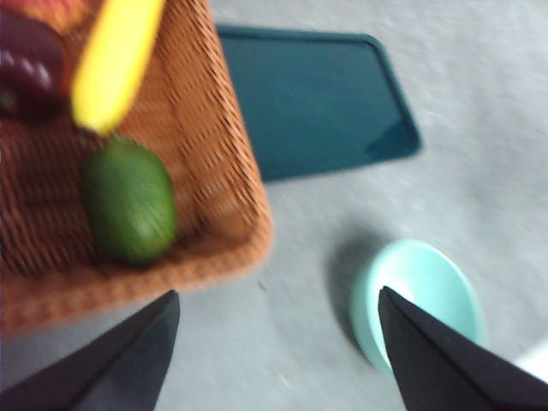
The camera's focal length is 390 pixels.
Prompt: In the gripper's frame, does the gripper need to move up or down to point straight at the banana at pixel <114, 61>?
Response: up

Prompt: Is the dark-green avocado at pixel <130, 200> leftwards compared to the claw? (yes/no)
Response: Yes.

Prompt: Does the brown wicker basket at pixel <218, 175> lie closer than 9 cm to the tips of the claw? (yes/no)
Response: No.

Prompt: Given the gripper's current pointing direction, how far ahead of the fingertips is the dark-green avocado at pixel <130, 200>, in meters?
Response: 0.116

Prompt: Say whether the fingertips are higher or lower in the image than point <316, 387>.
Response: Higher.

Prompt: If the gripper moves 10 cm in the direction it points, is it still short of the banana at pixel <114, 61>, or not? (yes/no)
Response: Yes.

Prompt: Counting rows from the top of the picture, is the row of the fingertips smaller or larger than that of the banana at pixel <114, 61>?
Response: Larger.

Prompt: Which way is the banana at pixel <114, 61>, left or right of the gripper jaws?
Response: left

